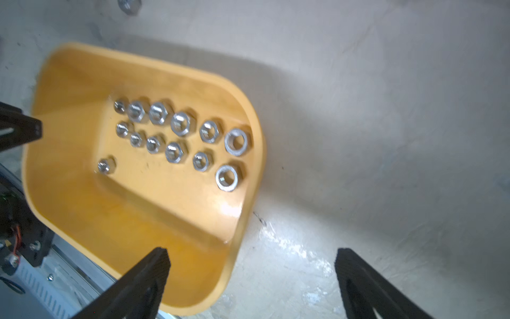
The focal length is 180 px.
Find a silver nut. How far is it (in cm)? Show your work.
Pixel: (183, 121)
Edges: (171, 128), (193, 118)
Apparent span = sqrt((193 - 171)^2 + (128 - 118)^2) = 24 px
True span ≈ 2.8 cm
Distance from the camera = focal length * true span / apparent span = 180 * 2.8 / 24 = 21.0 cm
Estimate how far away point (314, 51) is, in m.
0.165
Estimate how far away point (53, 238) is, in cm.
27.4
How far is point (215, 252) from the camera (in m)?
0.188
